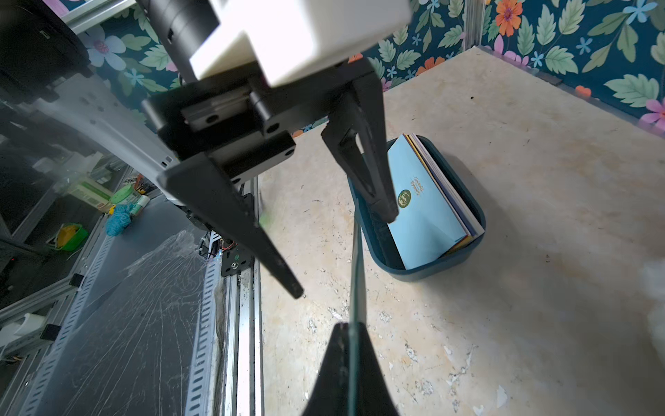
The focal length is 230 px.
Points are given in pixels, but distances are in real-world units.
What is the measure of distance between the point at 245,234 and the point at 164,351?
498 millimetres

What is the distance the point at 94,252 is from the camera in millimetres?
696

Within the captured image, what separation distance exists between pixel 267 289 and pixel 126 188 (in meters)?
0.743

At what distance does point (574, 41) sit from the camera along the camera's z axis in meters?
0.454

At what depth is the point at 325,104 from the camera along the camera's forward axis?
0.416 feet

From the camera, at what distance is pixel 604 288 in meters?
0.286

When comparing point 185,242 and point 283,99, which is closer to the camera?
point 283,99

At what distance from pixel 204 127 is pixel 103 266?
2.714 ft

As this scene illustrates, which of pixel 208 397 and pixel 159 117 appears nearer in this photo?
pixel 159 117

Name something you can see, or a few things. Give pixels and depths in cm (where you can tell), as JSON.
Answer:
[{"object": "storage box", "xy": [432, 271], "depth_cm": 32.7}, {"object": "dark green envelope", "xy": [355, 274]}]

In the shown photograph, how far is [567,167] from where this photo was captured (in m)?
0.390

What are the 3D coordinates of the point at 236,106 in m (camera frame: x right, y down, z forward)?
(-0.047, -0.041, 0.105)

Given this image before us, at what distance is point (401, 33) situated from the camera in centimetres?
63.4

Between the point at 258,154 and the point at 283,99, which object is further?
the point at 258,154

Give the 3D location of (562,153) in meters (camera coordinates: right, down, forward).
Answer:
(0.388, -0.081, 0.407)

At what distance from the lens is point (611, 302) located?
0.278 metres

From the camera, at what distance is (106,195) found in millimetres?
842
